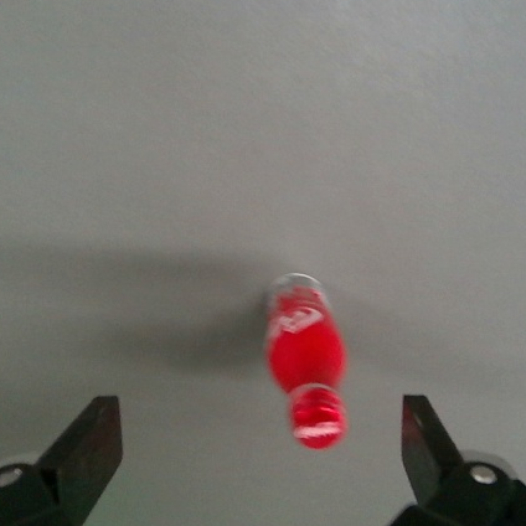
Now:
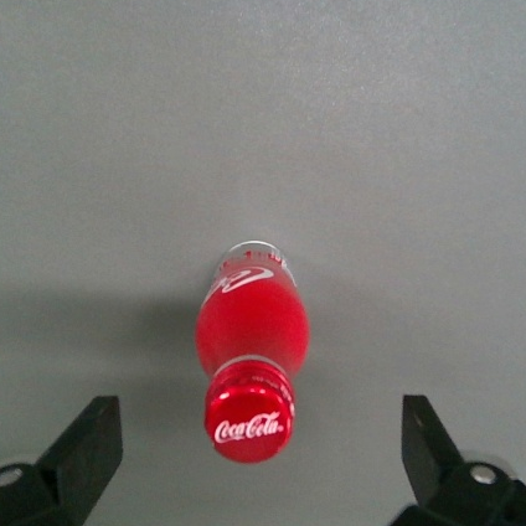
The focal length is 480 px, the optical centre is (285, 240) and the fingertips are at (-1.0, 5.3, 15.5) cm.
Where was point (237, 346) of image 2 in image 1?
[304, 376]
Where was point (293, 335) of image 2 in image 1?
[339, 364]
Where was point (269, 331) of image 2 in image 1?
[325, 365]
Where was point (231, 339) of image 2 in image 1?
[299, 370]
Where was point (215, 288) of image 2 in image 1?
[281, 326]
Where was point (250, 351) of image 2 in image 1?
[314, 380]
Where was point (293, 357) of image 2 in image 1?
[338, 380]
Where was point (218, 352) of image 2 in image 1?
[291, 378]
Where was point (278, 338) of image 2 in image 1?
[330, 368]
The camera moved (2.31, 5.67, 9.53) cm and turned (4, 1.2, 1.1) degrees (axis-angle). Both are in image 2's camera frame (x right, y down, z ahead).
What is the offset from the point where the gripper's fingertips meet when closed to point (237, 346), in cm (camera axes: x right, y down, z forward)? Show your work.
In image 1: (304, 376)
Lens distortion: small
With the camera's turn undone = (304, 376) rotated by (-4, -1.2, -1.1) degrees = (297, 413)
Disparity in y = 413 − 346 = 67 px
Pixels from centre = 413 − 240 = 173 px
Depth = (focal length × move down − pixels from centre × move ahead) / disparity = (480 × 5.67 − 173 × 9.53) / 67 = (2721.6 − 1648.69) / 67 = 1072.91 / 67 = 16.0 cm
Right of the camera = (x − centre x) × depth / focal length = (237 − 285) × 16.0 / 480 = -1.6 cm
Down from the camera = (y − centre y) × depth / focal length = (346 − 240) × 16.0 / 480 = 3.5 cm
From the fingertips = (right, down, depth) − fingertips = (-1.6, 3.5, 16.0) − (-1.0, 5.3, 15.5) = (-0.6, -1.8, 0.5) cm
Is that point where the fingertips would close? maybe
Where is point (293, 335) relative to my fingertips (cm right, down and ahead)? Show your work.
In image 1: (339, 364)
Lens distortion: small
With the camera's turn undone = (339, 364) rotated by (-4, -1.2, -1.1) degrees = (333, 399)
Disparity in y = 399 − 335 = 64 px
Pixels from centre = 399 − 240 = 159 px
Depth = (focal length × move down − pixels from centre × move ahead) / disparity = (480 × 5.67 − 159 × 9.53) / 64 = (2721.6 − 1515.27) / 64 = 1206.33 / 64 = 18.8 cm
Right of the camera = (x − centre x) × depth / focal length = (293 − 285) × 18.8 / 480 = 0.3 cm
Down from the camera = (y − centre y) × depth / focal length = (335 − 240) × 18.8 / 480 = 3.7 cm
From the fingertips = (right, down, depth) − fingertips = (0.3, 3.7, 18.8) − (-1.0, 5.3, 15.5) = (1.3, -1.6, 3.3) cm
Is that point where the fingertips would close? no
